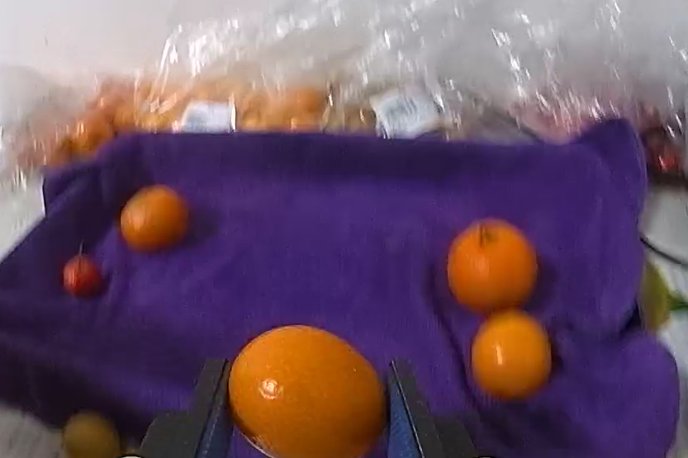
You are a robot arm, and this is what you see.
(1) Which is true of the orange oval fruit at pixel (x=305, y=396) compared with the purple towel at pixel (x=328, y=232): it is farther from the camera, or it is closer to the camera?
Solution: Closer
(2) Considering only the image's vertical axis, to reach the orange oval fruit at pixel (x=305, y=396), which way does the purple towel at pixel (x=328, y=232) need to move?
Solution: Down
(3) width of the orange oval fruit at pixel (x=305, y=396) less than 0.6 in? Answer yes or no.
Solution: No
